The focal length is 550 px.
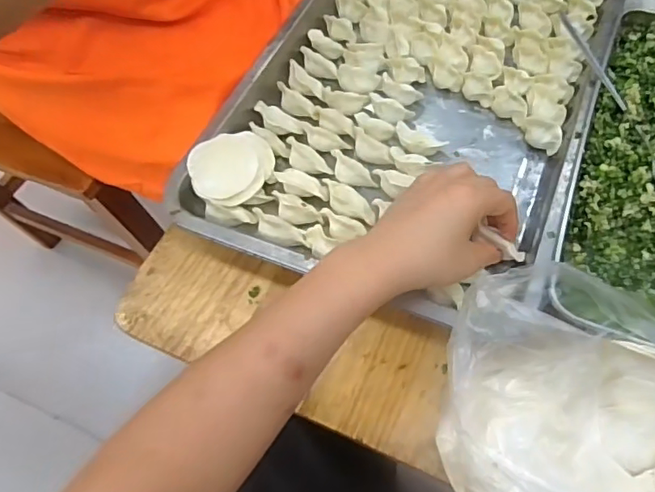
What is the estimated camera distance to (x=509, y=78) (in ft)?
1.710

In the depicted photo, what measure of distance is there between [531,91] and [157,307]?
0.400 m

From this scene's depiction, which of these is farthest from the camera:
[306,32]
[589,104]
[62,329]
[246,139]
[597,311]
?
[62,329]

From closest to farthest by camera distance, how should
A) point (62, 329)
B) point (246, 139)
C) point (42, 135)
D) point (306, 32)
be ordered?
point (246, 139), point (306, 32), point (42, 135), point (62, 329)

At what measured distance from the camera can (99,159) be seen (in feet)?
2.130

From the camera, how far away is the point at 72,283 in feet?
3.753

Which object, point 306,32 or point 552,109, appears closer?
point 552,109

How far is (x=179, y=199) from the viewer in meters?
0.506

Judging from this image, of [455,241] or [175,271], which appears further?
[175,271]

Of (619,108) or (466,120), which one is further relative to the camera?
(466,120)

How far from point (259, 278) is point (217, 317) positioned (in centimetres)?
4.6

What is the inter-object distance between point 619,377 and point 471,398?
0.116 metres

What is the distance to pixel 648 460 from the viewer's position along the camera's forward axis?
1.203 ft

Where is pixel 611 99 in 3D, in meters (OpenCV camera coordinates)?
(0.266, -0.136, 0.464)

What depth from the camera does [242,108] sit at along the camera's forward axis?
1.773ft

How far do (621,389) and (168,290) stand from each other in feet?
1.236

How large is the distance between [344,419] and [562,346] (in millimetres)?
175

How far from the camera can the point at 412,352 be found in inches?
17.71

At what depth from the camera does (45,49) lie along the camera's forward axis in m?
0.573

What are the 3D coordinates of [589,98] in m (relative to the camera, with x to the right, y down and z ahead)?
(0.244, -0.137, 0.467)

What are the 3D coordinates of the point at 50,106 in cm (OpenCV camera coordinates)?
(-28.0, -14.9, 61.1)

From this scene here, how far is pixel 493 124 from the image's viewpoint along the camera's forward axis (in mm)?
521

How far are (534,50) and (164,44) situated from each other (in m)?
0.395
